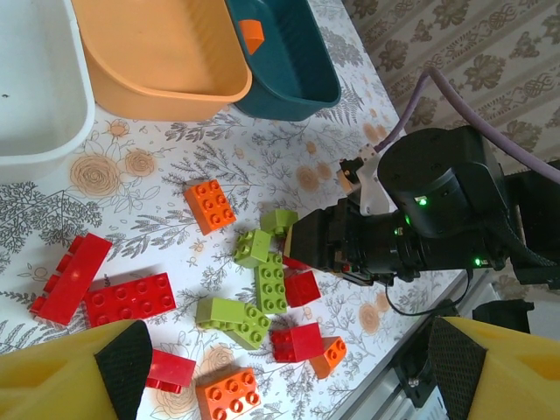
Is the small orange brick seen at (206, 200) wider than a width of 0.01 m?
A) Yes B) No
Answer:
A)
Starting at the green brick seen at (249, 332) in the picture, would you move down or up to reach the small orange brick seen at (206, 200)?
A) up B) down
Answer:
A)
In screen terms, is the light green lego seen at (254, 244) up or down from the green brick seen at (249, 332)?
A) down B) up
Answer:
B)
